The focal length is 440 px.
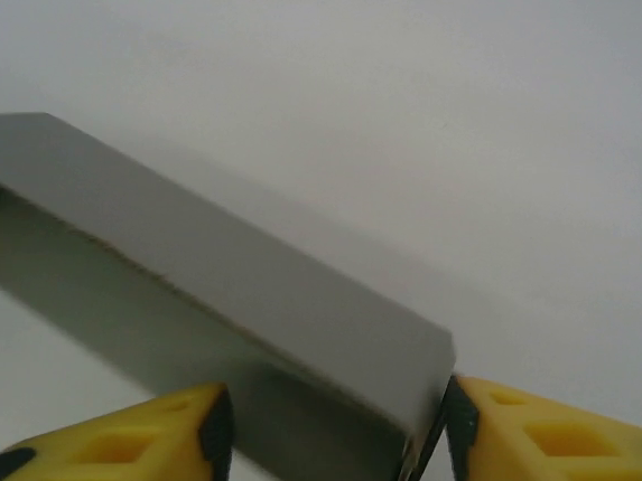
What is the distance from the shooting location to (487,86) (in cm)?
31.4

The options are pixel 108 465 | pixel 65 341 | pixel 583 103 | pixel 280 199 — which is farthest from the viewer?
pixel 583 103

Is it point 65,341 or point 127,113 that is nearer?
point 65,341

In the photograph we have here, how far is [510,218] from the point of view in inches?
10.02

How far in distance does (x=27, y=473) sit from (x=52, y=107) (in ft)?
0.996

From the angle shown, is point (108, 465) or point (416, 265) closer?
point (108, 465)

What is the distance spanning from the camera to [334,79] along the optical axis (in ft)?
1.037

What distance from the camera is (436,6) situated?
366 mm

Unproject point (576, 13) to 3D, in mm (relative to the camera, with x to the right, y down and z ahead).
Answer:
(220, -196, 363)

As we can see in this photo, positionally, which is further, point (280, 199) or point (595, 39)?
point (595, 39)

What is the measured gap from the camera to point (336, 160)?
0.277 meters

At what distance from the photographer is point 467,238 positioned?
248 millimetres

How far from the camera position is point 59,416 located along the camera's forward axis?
0.199 meters

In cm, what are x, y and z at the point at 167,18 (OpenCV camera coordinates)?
(-12.4, -17.9, 35.3)

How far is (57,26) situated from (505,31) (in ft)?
1.173

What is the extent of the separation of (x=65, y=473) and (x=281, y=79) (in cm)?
29.5

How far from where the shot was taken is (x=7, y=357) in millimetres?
213

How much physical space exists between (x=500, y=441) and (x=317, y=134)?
0.809 feet

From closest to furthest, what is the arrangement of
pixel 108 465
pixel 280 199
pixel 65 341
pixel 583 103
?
1. pixel 108 465
2. pixel 65 341
3. pixel 280 199
4. pixel 583 103

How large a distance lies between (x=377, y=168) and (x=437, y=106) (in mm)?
73

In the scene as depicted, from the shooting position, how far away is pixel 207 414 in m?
0.079

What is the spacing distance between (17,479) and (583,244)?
26.9 centimetres

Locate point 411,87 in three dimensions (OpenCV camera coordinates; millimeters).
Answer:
(66, -111, 312)
